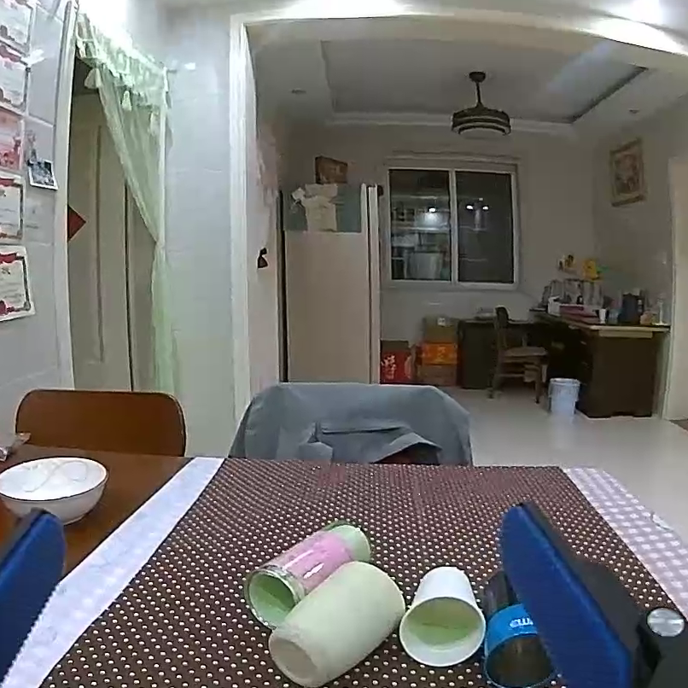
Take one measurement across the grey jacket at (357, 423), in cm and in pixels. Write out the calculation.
Real span ≈ 50.4 cm
Edges: (240, 420), (470, 427)
Apparent span = sqrt((470 - 240)^2 + (427 - 420)^2) = 230 px
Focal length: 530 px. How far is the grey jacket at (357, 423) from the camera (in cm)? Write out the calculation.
Depth = focal length * real span / apparent span = 530 * 50.4 / 230 = 116.1 cm
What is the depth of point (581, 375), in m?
3.656
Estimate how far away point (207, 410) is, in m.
2.609
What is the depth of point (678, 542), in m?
0.511
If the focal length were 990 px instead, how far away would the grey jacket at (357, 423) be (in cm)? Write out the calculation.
Depth = focal length * real span / apparent span = 990 * 50.4 / 230 = 216.9 cm
